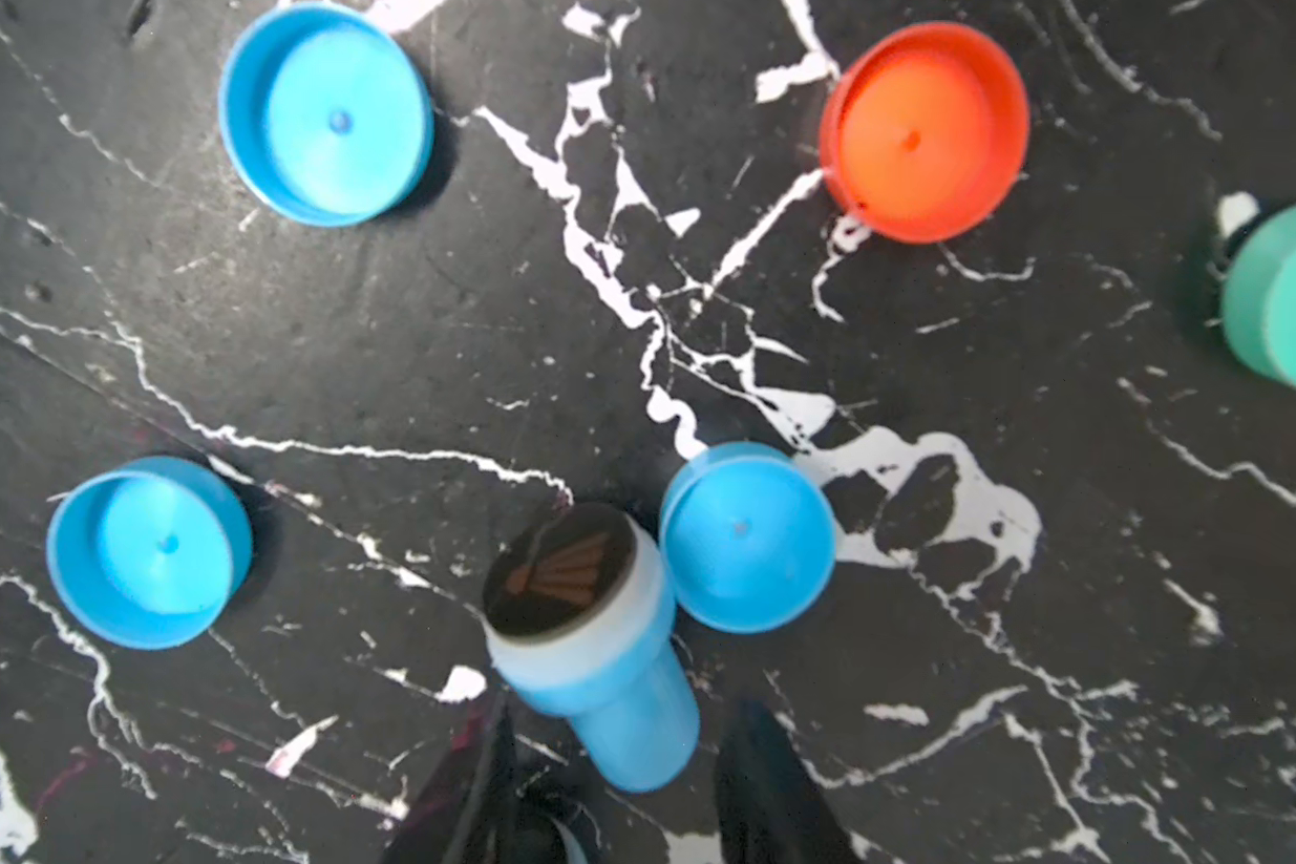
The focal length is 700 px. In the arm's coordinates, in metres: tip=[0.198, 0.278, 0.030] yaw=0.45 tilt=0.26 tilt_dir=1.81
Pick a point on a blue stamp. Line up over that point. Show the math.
Blue stamp: pixel (604, 674)
Spot straight below the gripper: (627, 732)
Offset right in the picture ≈ -0.003 m
Offset up in the picture ≈ 0.014 m
Picture right, in the arm's axes = (cos(yaw), sin(yaw)) = (cos(0.45), sin(0.45)) = (0.900, 0.435)
Picture up, in the arm's axes = (-sin(yaw), cos(yaw)) = (-0.435, 0.900)
Move = offset right × picture right + offset up × picture up = -0.003 × (0.900, 0.435) + 0.014 × (-0.435, 0.900) = (-0.009, 0.011) m
New position = tip + move = (0.198, 0.278) + (-0.009, 0.011) = (0.189, 0.289) m
Length of the move = √((-0.009)² + 0.011²) = 0.014 m
Lined up to begin with (within 0.02 m)? 0.014 < 0.02, so yes
